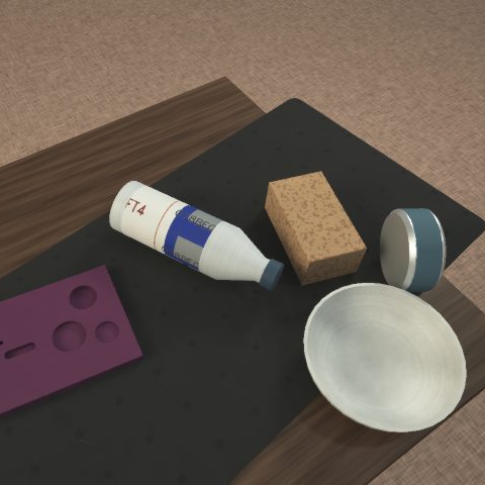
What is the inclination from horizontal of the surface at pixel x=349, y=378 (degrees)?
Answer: 0 degrees.
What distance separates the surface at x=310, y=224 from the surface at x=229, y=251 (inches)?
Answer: 3.8 inches.
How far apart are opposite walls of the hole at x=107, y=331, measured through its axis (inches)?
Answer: 0.9 inches.
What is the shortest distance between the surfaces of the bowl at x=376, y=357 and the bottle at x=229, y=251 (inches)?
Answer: 1.8 inches.
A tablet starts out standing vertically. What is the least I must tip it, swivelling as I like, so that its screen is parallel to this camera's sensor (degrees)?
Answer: 53 degrees.
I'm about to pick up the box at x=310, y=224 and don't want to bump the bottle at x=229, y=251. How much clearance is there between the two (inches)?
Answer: 0.8 inches.
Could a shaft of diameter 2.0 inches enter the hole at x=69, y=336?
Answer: No.
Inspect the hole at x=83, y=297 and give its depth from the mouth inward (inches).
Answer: 0.3 inches.
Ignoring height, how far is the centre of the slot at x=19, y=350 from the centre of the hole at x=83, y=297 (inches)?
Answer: 3.1 inches.
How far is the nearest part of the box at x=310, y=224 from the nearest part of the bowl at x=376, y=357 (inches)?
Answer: 1.2 inches.
